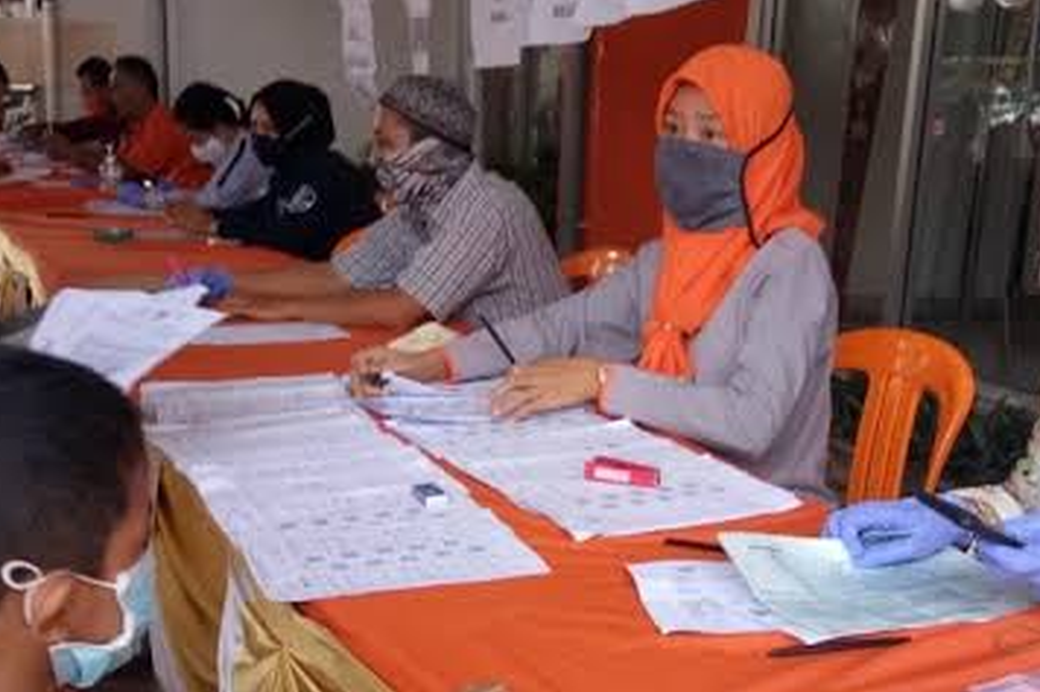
Query: please estimate depth for the white printed document seen at x=866, y=594
Report lengths in feet. Round it. Reply in plain English.
Result: Relative to the camera, the white printed document seen at x=866, y=594 sits at a depth of 5 feet.
